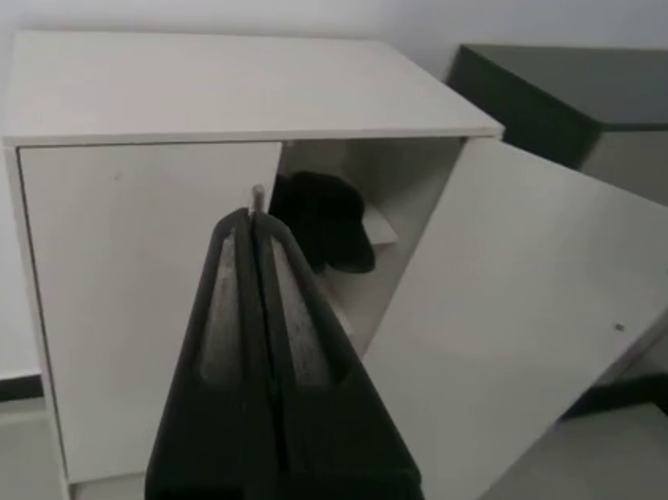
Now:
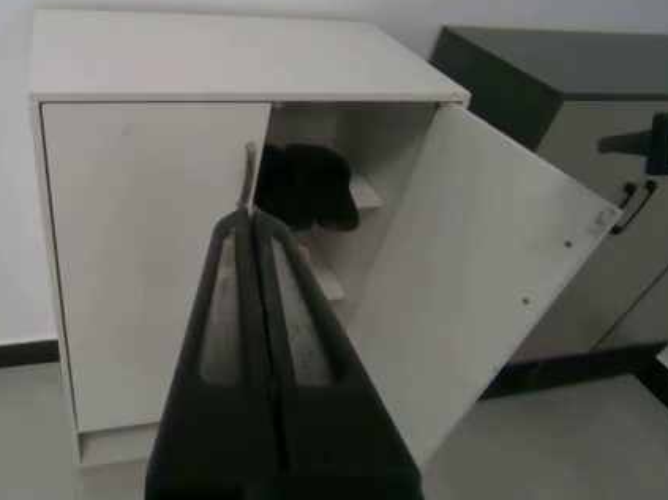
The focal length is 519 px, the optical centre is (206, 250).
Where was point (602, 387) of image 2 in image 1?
[622, 417]
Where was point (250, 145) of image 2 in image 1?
[257, 188]
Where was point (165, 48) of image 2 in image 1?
[161, 75]
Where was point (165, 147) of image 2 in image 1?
[161, 192]
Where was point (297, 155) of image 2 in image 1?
[306, 182]
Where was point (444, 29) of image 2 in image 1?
[463, 47]
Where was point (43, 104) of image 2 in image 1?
[21, 149]
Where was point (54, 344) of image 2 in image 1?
[37, 378]
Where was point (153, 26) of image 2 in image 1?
[149, 48]
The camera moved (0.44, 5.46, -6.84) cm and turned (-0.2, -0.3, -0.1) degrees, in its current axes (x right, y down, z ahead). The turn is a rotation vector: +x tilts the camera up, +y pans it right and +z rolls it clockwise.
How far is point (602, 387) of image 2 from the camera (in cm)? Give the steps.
Same point in image 1: (622, 417)
Lens distortion: too large to triangulate
Depth by eye ≈ 130.9 cm
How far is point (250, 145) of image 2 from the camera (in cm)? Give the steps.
Same point in image 1: (257, 188)
Lens distortion: small
Corrected for the turn = (257, 188) rotated by (0.2, 0.3, 0.1) degrees = (260, 186)
Disparity in y = 186 − 145 = 41 px
Pixels from centre = 186 − 250 = -64 px
Depth = (focal length × move down − pixels from centre × move ahead) / disparity = (519 × 5.46 − (-64) × (-6.84)) / 41 = (2833.74 − 437.76) / 41 = 2395.98 / 41 = 58.4 cm
